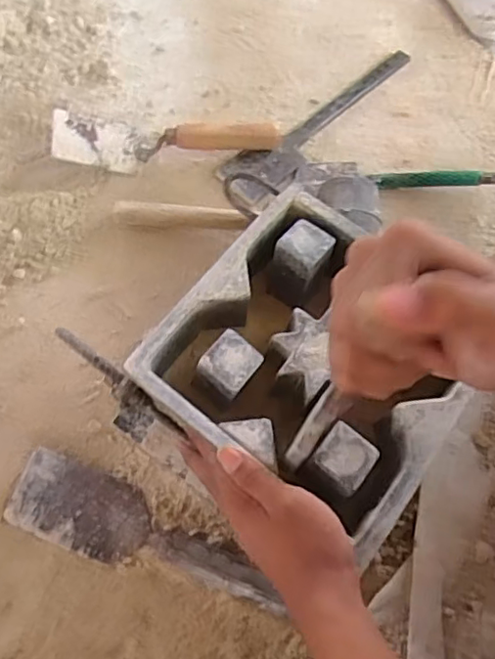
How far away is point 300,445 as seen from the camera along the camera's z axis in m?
0.423

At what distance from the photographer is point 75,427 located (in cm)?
58.3

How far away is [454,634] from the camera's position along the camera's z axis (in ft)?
1.774

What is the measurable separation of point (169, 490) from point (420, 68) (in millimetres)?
626

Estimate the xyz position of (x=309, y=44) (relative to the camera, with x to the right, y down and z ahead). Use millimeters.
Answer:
(86, -393, 774)

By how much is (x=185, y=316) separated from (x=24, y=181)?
33.2cm

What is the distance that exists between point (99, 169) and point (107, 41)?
0.738ft

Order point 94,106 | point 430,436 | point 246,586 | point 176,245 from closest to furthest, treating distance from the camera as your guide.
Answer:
point 430,436 → point 246,586 → point 176,245 → point 94,106

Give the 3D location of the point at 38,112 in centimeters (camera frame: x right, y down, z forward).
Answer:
(-26.7, -27.6, 71.0)

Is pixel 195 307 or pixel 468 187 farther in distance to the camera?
pixel 468 187

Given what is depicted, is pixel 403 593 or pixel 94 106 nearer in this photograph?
pixel 403 593

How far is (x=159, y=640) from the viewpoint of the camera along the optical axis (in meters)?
0.531

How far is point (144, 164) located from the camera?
2.256ft

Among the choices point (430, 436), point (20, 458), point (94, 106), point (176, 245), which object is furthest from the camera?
point (94, 106)

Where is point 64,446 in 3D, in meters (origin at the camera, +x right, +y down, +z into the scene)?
(-0.178, 0.111, 0.576)

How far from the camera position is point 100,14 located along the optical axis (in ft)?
2.566

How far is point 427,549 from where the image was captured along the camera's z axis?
55.3 cm

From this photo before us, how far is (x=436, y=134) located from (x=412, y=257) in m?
0.567

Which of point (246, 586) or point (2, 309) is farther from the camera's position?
point (2, 309)

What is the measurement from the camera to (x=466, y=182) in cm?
68.8

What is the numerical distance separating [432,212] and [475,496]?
1.013ft

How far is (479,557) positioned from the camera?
1.829 feet

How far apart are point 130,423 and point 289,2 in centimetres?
63.1
